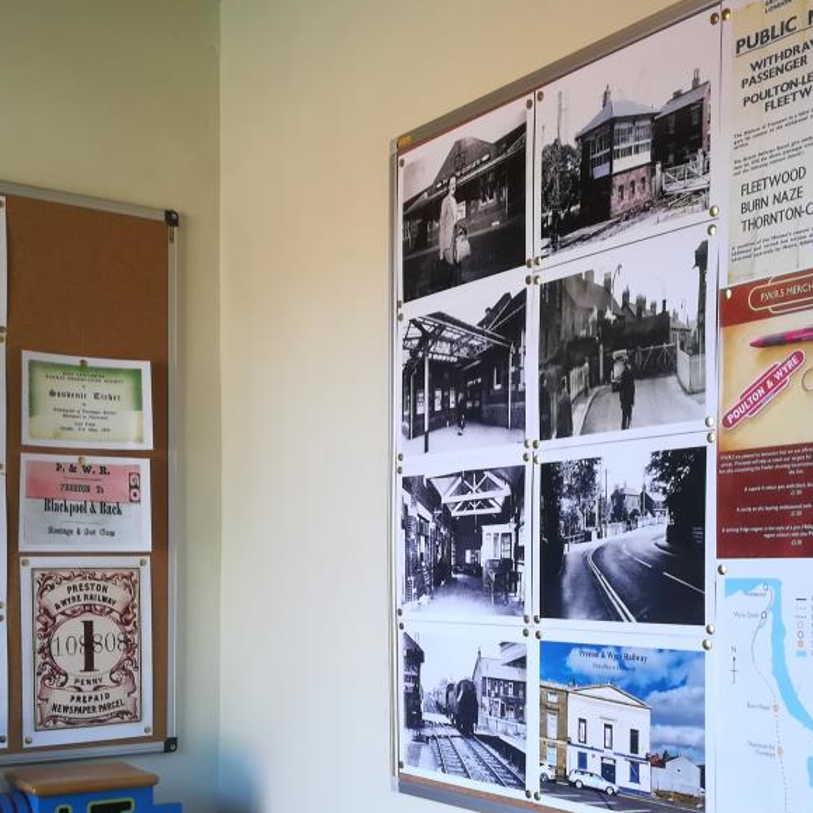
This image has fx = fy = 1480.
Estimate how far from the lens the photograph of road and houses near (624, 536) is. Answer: 1.71m
